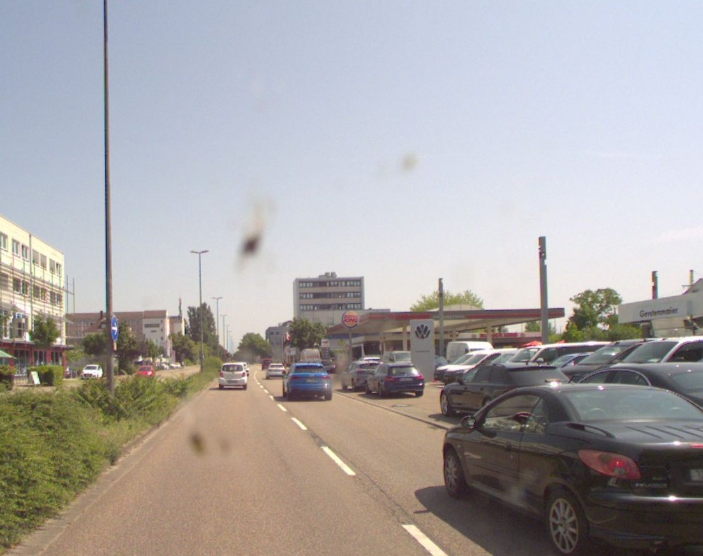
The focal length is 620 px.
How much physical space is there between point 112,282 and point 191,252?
3544cm

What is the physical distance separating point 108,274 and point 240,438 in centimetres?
490

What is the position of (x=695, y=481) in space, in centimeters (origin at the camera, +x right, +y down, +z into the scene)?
(204, 126, 421)

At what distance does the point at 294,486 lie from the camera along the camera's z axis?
7674 millimetres

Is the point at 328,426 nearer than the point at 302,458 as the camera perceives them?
No

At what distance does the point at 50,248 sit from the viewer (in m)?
62.0

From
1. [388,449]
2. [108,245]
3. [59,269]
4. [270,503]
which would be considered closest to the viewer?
[270,503]

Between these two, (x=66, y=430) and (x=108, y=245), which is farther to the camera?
(x=108, y=245)

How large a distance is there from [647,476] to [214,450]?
7.81 metres

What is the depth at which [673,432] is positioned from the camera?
4747mm

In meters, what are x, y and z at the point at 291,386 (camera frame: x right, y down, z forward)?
(-2.45, 4.30, 24.71)

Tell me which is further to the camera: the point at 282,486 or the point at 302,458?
the point at 302,458

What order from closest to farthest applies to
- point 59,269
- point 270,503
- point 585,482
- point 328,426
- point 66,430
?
point 585,482 < point 66,430 < point 270,503 < point 328,426 < point 59,269

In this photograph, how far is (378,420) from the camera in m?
17.4

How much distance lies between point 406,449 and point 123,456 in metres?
5.05

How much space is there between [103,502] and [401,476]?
4.13m

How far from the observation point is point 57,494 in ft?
19.0

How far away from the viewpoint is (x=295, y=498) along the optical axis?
6.88 metres

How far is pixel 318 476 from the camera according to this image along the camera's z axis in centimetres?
847

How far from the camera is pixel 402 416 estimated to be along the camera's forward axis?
1896cm

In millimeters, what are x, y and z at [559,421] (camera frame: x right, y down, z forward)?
(1685, 1216, 5606)

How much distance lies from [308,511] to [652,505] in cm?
327

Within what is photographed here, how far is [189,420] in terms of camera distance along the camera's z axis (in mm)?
16289
